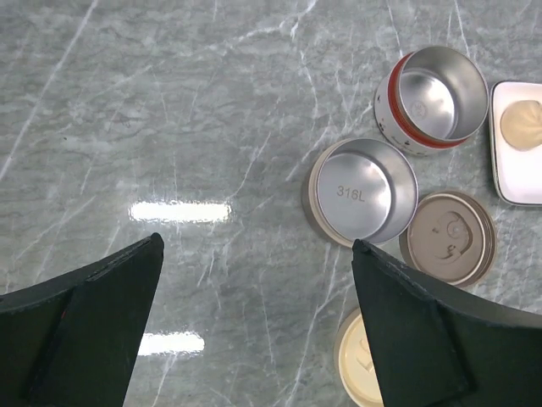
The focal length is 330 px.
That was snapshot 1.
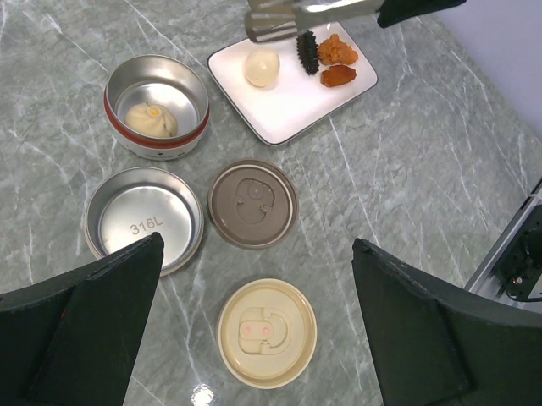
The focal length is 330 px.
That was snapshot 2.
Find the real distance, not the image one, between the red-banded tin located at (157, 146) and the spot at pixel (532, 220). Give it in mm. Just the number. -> 639
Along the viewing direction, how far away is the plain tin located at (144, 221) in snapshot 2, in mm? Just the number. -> 372
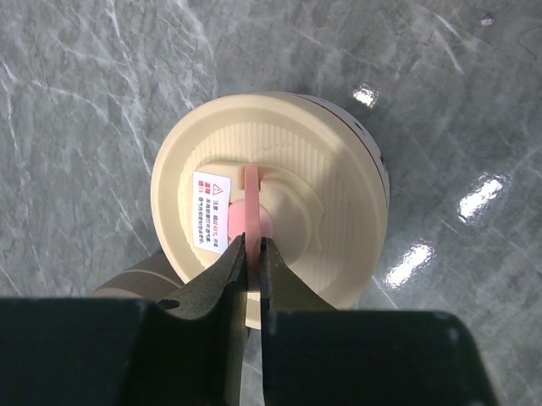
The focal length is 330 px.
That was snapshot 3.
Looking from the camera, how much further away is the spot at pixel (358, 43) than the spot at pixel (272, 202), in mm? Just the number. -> 27
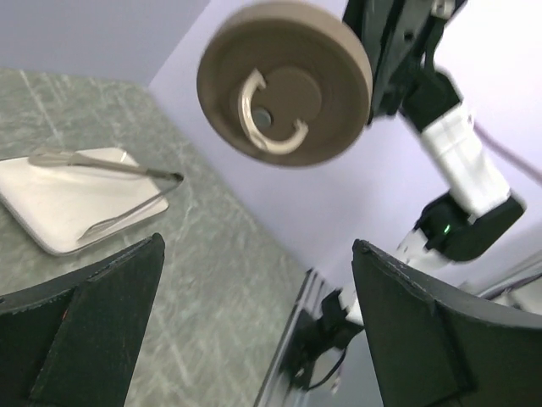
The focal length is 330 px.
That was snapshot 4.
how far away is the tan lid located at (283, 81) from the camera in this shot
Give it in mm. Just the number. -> 204
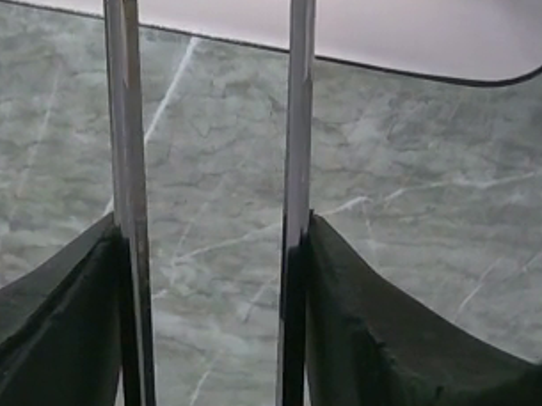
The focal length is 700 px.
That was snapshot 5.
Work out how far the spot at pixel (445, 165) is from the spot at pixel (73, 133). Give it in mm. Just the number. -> 147
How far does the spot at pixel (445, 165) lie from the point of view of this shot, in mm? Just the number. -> 252
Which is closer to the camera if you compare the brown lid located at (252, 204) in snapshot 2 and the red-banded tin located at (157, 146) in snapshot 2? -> red-banded tin
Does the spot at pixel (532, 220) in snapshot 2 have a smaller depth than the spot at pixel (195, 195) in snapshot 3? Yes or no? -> No.
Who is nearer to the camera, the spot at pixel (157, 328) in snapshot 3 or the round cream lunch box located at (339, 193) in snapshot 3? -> spot at pixel (157, 328) in snapshot 3
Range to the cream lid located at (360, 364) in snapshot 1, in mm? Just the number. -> 360
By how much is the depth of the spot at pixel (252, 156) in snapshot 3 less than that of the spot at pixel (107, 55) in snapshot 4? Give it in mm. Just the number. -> 589
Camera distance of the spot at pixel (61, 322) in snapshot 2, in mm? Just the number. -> 79
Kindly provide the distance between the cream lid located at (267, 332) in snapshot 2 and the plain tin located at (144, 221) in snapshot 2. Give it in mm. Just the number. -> 189
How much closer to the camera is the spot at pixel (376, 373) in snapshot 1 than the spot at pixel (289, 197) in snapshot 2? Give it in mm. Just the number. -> 325
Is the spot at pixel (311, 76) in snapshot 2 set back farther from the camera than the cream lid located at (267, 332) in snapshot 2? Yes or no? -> Yes.
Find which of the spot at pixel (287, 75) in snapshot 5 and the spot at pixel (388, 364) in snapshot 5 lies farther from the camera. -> spot at pixel (287, 75) in snapshot 5
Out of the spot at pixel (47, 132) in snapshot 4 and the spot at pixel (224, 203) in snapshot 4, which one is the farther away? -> spot at pixel (224, 203) in snapshot 4
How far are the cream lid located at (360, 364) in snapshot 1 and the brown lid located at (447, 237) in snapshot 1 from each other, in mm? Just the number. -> 180
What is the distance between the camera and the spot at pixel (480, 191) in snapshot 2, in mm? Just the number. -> 576
